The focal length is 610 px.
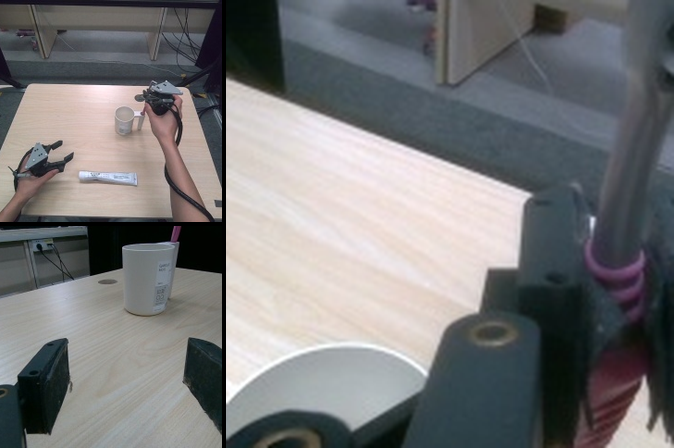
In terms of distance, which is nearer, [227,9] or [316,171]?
[316,171]

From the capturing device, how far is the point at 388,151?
473 millimetres

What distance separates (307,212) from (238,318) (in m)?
0.091

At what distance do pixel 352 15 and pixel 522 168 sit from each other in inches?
39.71

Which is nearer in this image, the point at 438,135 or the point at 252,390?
the point at 252,390

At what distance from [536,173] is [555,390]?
56.58 inches

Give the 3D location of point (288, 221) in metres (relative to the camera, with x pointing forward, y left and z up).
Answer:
(0.410, 0.101, 0.002)

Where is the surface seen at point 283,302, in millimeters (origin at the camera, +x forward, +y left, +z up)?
(360, 91, -43)

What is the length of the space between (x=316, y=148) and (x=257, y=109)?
75 millimetres

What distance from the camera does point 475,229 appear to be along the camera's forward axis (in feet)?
1.338

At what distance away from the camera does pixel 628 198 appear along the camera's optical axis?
0.078m

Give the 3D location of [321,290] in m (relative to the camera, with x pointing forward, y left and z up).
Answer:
(0.366, 0.071, -0.038)

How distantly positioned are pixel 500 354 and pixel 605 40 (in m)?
2.202

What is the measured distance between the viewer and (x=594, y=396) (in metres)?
0.087

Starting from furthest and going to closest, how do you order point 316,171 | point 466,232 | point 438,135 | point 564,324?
1. point 438,135
2. point 316,171
3. point 466,232
4. point 564,324

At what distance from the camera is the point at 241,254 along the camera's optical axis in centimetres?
38.6

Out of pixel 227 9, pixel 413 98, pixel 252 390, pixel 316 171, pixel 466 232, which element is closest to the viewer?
pixel 252 390

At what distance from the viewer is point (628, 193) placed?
0.078 metres

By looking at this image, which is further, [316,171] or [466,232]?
[316,171]

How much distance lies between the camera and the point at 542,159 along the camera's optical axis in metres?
1.530

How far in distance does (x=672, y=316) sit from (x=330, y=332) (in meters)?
0.287

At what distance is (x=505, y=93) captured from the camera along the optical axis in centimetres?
177.7

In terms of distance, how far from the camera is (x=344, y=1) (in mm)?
2223
